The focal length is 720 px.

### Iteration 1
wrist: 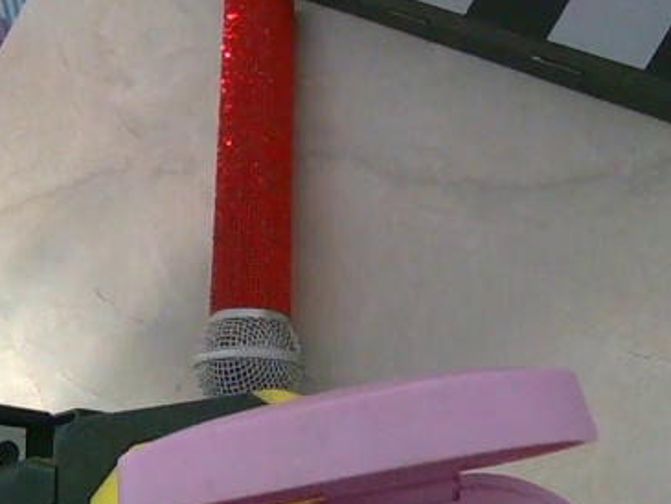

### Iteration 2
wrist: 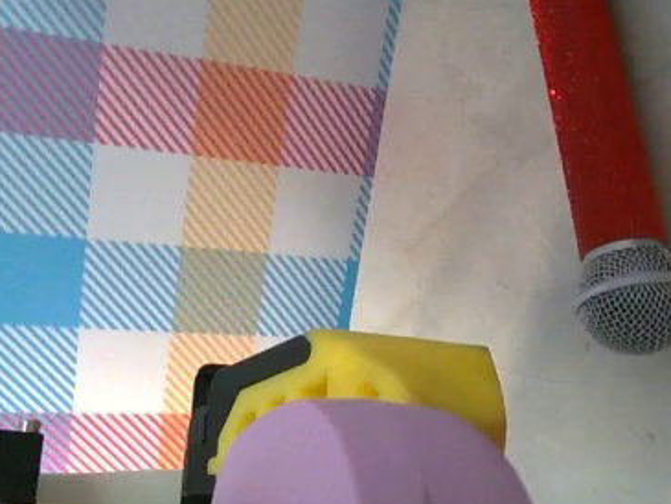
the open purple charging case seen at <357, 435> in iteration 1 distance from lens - 7.1 cm
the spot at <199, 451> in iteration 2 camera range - 14.8 cm
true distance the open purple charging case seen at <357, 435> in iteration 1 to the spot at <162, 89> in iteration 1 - 41.6 cm
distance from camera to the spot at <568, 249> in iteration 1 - 30.5 cm
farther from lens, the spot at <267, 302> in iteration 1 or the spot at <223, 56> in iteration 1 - the spot at <223, 56> in iteration 1
